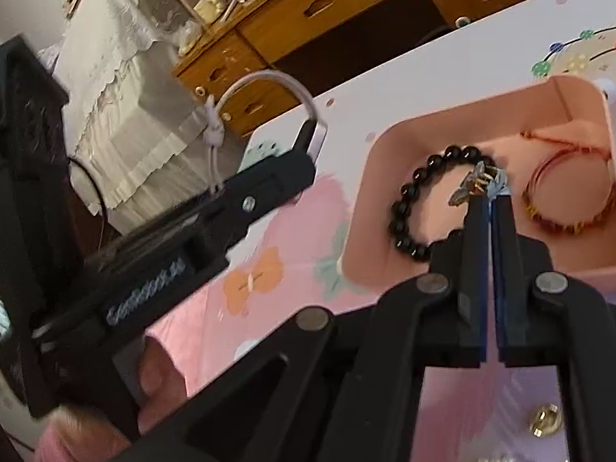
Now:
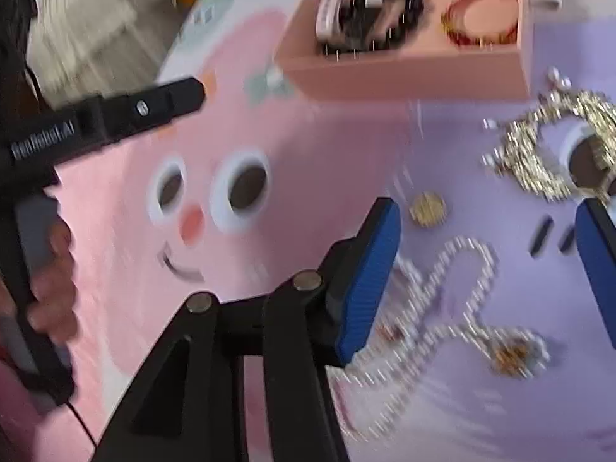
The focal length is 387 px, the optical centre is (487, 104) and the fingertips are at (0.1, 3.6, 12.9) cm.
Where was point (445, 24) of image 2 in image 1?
[529, 205]
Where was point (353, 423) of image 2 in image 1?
out of view
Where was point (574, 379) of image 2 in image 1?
out of view
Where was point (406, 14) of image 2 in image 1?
[482, 194]
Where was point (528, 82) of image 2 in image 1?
out of view
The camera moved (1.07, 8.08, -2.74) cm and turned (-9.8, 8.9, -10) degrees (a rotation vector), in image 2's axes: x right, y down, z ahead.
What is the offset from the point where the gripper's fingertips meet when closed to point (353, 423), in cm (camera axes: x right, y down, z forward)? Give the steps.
Match in image 1: out of view, so can't triangulate
Depth: about 14.5 cm
Right of the camera: about -7.2 cm
Down from the camera: about 17.1 cm
Offset = (right, down, depth) - fingertips = (-7.2, 17.1, 14.5) - (0.1, 3.6, 12.9) = (-7.3, 13.5, 1.6) cm
Would closing now pinch that exact spot? no
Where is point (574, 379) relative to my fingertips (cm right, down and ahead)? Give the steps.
Match in image 1: out of view, so can't triangulate
Depth: about 14.6 cm
Right of the camera: about 4.1 cm
Down from the camera: about 13.0 cm
Offset = (right, down, depth) - fingertips = (4.1, 13.0, 14.6) - (0.1, 3.6, 12.9) = (4.0, 9.4, 1.7) cm
Would closing now pinch that exact spot? no
